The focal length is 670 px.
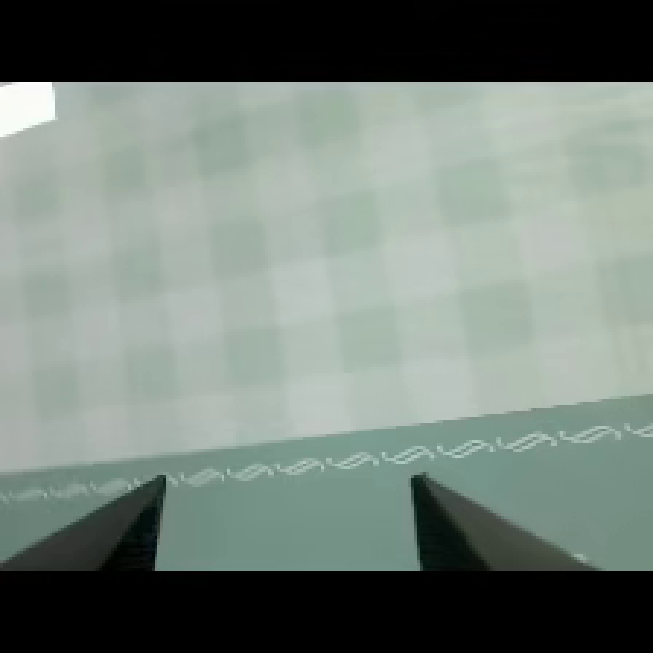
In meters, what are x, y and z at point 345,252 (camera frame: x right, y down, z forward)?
(0.042, -0.075, 0.451)

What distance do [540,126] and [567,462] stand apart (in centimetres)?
20.8

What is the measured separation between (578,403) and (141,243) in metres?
0.319

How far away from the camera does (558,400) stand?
404mm

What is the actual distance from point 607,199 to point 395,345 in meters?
0.154

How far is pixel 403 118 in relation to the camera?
0.449m

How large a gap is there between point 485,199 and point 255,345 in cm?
17.8

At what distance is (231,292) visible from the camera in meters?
0.471

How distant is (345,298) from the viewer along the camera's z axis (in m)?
0.448

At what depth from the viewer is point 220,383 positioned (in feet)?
1.532

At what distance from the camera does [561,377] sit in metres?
0.404

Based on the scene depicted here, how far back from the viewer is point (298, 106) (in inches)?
18.46

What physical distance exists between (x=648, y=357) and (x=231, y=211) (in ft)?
0.934

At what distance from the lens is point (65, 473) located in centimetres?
49.5

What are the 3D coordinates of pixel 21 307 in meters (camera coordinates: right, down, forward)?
(-0.204, -0.044, 0.522)

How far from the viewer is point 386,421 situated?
43.2 centimetres

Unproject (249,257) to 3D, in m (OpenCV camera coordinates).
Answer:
(-0.024, -0.074, 0.470)

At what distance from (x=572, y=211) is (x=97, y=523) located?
14.24 inches
